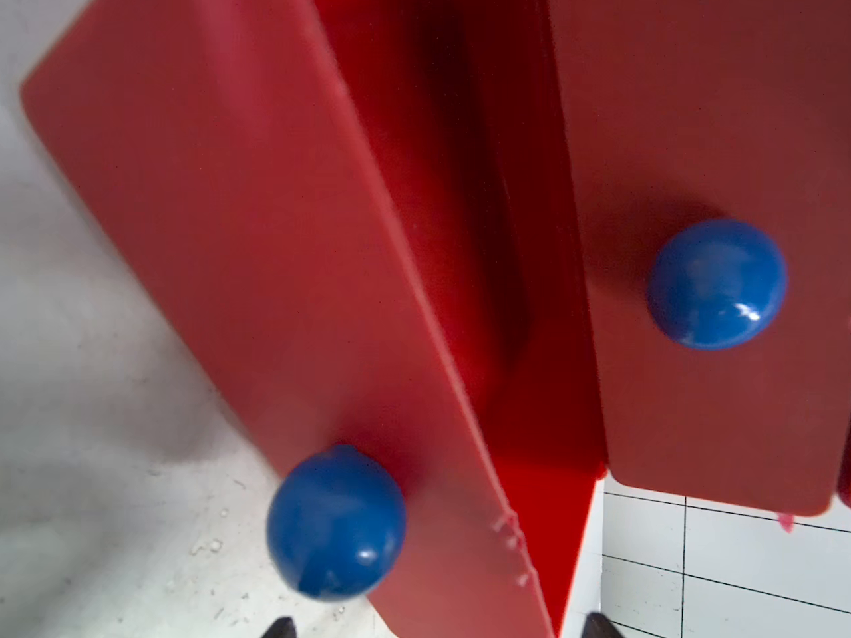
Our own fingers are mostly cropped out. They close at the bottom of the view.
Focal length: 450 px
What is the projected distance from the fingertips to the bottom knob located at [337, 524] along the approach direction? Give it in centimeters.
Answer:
0.6 cm
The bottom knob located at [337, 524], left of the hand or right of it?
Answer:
left
